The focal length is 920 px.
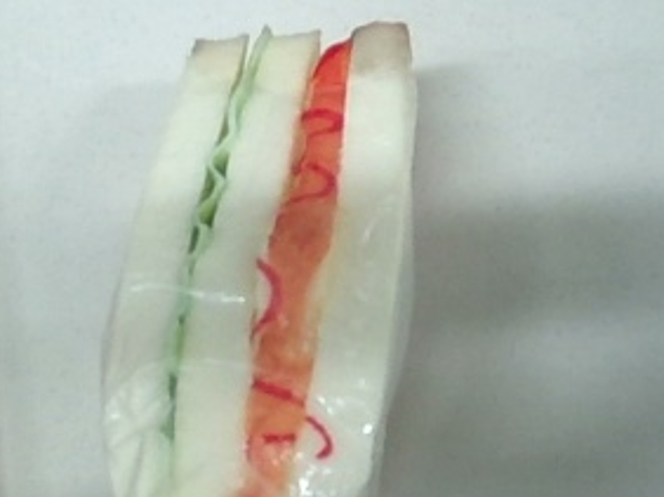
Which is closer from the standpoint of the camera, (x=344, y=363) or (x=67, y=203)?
(x=344, y=363)

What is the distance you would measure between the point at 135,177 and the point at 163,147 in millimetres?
66

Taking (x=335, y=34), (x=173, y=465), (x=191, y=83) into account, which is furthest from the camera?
(x=335, y=34)

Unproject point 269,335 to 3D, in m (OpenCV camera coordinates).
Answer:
(-0.010, 0.014, 0.150)

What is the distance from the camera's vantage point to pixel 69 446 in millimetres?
250

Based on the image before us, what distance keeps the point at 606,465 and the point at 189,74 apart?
15.2cm

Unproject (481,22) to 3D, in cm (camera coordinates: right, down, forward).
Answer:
(3.6, -5.5, 22.9)

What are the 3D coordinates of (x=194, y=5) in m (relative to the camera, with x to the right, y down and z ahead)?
(-0.034, -0.060, 0.230)

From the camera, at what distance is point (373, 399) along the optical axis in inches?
5.82

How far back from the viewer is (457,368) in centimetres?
24.4

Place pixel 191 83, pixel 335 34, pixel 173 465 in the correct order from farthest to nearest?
pixel 335 34
pixel 191 83
pixel 173 465

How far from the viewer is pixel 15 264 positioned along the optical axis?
242 mm

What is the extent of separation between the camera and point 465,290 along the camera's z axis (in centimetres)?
24.0

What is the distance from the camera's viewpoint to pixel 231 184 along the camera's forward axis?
17.0 centimetres

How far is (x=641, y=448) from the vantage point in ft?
0.81

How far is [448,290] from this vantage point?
0.788ft

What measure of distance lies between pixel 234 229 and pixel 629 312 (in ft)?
0.41

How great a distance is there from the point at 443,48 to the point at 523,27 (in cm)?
2.0

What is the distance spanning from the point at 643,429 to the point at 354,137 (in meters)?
0.13

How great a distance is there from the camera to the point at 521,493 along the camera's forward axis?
9.81 inches

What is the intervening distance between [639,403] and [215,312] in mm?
140

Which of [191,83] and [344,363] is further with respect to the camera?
[191,83]
